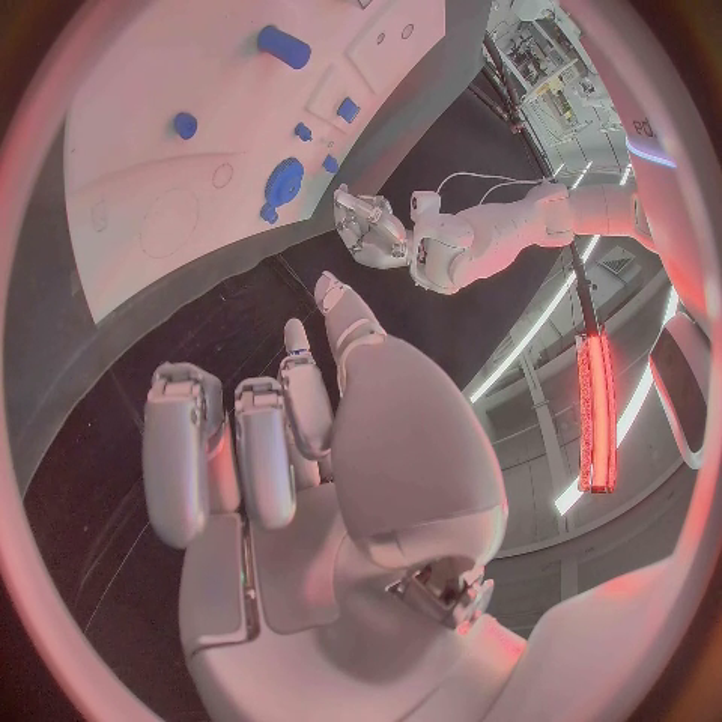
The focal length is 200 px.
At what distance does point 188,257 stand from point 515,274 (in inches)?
59.87

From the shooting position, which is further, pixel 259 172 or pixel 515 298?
pixel 515 298

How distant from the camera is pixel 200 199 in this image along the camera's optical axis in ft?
0.45

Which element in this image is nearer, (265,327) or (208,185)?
(208,185)

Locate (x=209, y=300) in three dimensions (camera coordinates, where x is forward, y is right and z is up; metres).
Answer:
(0.621, -0.535, 0.179)

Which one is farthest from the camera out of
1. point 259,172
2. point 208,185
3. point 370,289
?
point 370,289

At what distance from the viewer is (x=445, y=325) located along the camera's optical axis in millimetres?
1139

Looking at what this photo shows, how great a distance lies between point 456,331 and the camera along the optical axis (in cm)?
114.9

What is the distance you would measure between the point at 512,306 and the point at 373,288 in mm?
937

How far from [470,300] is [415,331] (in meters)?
0.38

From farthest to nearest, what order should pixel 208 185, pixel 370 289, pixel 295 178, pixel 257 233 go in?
pixel 370 289 > pixel 257 233 > pixel 295 178 > pixel 208 185

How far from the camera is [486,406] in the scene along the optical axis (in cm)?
272.1

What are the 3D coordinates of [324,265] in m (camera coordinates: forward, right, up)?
(0.974, -0.156, 0.386)

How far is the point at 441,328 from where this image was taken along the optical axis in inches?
45.06

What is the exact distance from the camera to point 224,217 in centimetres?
18.6

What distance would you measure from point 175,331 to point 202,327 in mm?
102

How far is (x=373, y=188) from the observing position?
1.942 ft

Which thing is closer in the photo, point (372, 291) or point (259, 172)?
point (259, 172)

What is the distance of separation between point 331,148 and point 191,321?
0.65 m

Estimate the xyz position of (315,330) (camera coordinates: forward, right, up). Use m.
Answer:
(0.901, -0.181, 0.111)

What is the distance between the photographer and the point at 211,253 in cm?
21.0

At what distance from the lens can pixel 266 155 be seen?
6.70 inches

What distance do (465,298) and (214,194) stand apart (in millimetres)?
1241
